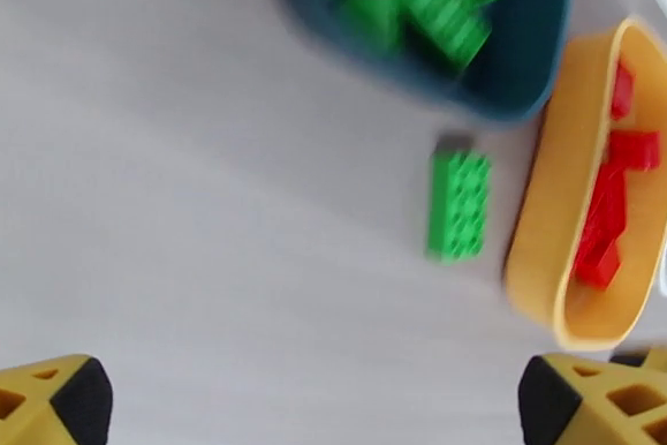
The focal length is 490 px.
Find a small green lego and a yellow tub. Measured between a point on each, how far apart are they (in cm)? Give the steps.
Small green lego: at (459, 172), depth: about 27.6 cm
Yellow tub: at (586, 318), depth: about 35.2 cm
Gap across the image: about 20.5 cm
Depth gap = 35.2 - 27.6 = 7.6 cm
Total distance = sqrt(gap across the image^2 + depth gap^2) = sqrt(20.5^2 + 7.6^2) = 21.9 cm
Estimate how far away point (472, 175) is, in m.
0.280
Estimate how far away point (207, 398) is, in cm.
24.6
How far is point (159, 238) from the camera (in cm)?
22.9
